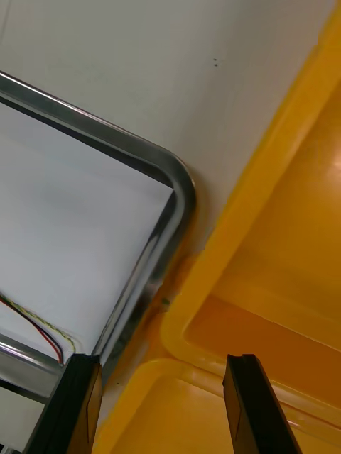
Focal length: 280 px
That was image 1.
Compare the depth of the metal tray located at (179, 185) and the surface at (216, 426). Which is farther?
surface at (216, 426)

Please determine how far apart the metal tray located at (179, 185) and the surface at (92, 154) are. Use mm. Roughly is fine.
72

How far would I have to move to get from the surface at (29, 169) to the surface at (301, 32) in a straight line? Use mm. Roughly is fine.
212

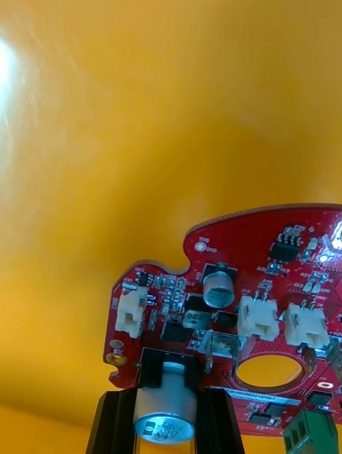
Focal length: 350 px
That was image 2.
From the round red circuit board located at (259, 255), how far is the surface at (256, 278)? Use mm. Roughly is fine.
7

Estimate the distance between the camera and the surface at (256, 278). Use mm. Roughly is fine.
82

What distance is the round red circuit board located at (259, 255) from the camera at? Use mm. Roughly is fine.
78

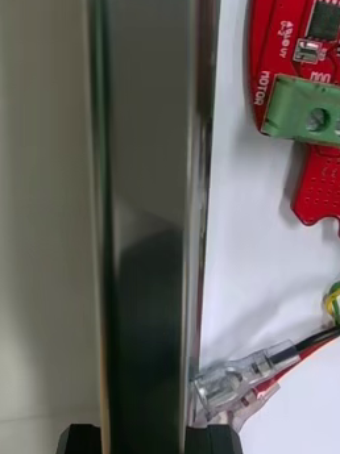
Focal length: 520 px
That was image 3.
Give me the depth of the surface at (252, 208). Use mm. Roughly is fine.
118

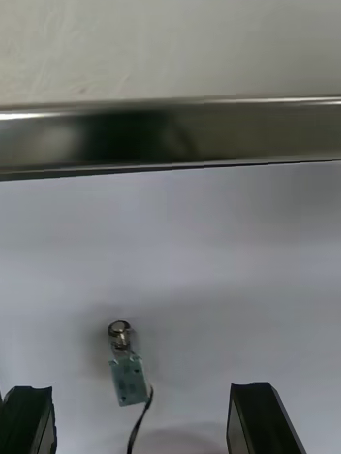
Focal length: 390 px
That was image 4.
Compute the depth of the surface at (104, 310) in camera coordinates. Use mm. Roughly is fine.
120

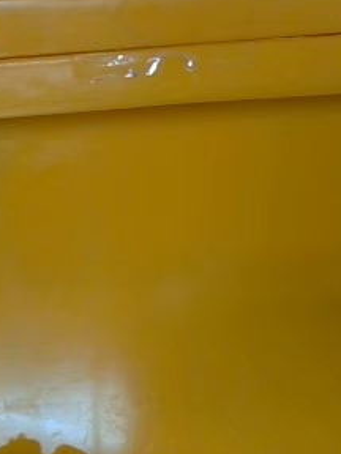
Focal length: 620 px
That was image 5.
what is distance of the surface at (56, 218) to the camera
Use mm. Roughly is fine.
241

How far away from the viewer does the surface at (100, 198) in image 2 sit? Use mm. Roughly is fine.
112

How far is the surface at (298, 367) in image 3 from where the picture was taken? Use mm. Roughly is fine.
142

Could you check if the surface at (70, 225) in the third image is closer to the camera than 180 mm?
yes

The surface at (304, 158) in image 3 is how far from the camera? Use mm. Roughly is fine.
113

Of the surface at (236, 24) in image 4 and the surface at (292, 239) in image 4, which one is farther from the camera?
surface at (292, 239) in image 4

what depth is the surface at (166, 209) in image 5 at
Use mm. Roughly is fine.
241

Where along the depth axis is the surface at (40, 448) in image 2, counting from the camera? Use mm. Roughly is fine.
143

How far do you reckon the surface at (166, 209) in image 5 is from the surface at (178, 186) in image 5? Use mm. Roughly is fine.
10

